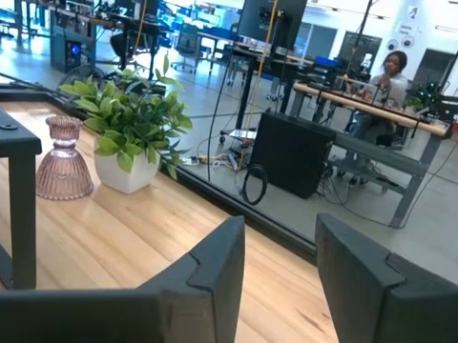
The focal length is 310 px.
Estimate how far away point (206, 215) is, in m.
0.435
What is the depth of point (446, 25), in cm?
380.6
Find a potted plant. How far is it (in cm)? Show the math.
Position in the image: (136, 119)
Opposite edges: (119, 83), (151, 179)
Size in pixels = sqrt((151 - 119)^2 + (179 - 83)^2) = 101 px
True size: about 13.7 cm
Distance from the camera = focal length * true size / size in pixels = 310 * 13.7 / 101 = 42.0 cm
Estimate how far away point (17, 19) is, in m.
3.930
